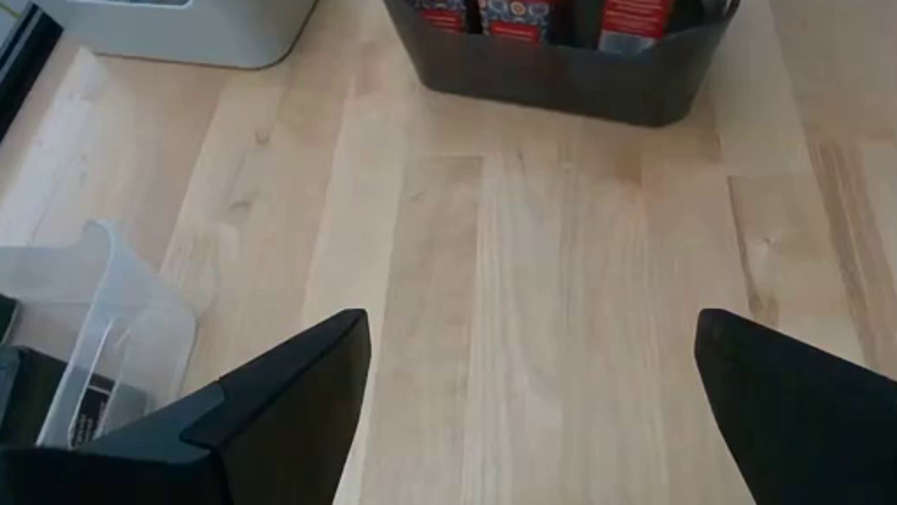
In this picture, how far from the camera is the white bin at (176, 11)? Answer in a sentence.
The white bin at (176, 11) lies at roughly 361 mm from the camera.
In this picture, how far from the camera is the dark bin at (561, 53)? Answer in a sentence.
The dark bin at (561, 53) lies at roughly 309 mm from the camera.
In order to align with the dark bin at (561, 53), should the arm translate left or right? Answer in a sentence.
The side of the gripper that the dark bin at (561, 53) is on is the right.
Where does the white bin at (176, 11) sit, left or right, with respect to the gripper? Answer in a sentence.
With respect to the fingers, the white bin at (176, 11) is located on the left.
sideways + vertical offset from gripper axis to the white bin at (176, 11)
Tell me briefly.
It's 205 mm to the left and 73 mm up.
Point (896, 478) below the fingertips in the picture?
Yes.
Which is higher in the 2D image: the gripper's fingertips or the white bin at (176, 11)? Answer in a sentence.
In the 2D image, the white bin at (176, 11) appears higher than the gripper's fingertips.
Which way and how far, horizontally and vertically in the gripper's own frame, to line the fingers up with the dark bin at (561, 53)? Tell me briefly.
It's 35 mm to the right and 48 mm up.
